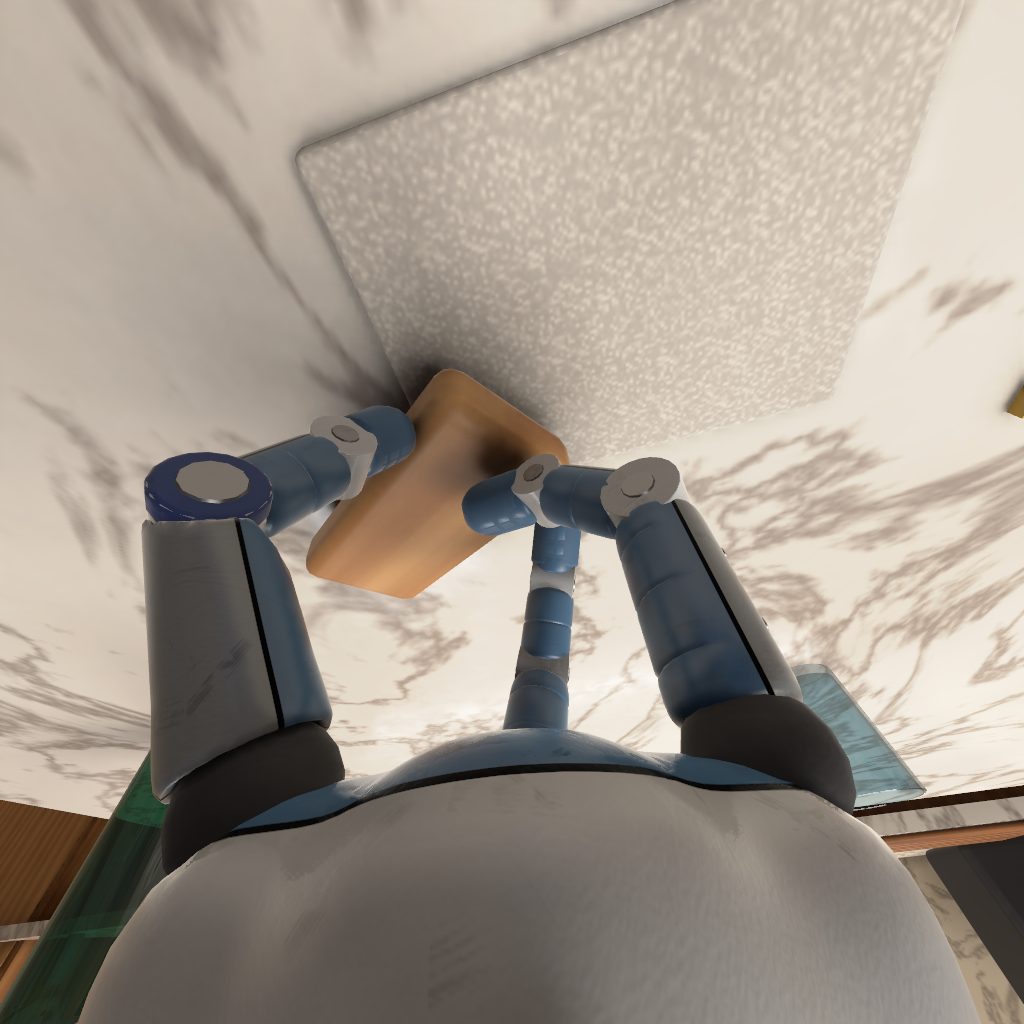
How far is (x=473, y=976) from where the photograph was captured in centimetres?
2.0

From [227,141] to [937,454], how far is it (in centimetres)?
33.0

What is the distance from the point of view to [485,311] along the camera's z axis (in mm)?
132

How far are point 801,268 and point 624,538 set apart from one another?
13.0 cm

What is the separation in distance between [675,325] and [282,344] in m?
0.15

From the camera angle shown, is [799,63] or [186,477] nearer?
[186,477]

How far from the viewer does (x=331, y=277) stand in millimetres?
129

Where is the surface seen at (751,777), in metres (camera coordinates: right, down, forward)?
(0.026, 0.028, 0.040)

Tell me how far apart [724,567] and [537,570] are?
0.08 meters

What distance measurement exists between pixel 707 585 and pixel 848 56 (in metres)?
0.15

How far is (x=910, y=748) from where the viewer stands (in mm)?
580

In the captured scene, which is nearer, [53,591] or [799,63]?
[799,63]

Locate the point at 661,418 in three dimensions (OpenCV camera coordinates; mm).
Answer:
(66, -41, 164)

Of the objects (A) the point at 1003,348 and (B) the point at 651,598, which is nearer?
(B) the point at 651,598

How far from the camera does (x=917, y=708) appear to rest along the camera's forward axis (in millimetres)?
460

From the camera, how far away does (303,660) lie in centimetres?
5.5

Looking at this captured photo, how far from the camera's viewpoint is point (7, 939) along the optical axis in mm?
1388

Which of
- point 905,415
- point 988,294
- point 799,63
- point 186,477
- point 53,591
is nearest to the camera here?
point 186,477

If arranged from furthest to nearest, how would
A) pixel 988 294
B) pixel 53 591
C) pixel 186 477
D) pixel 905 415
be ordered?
pixel 53 591 → pixel 905 415 → pixel 988 294 → pixel 186 477

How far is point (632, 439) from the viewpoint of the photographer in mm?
170

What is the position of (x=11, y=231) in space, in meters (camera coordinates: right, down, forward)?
(-0.156, -0.088, 0.116)

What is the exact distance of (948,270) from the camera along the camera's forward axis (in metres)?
0.14

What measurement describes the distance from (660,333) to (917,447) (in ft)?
0.55
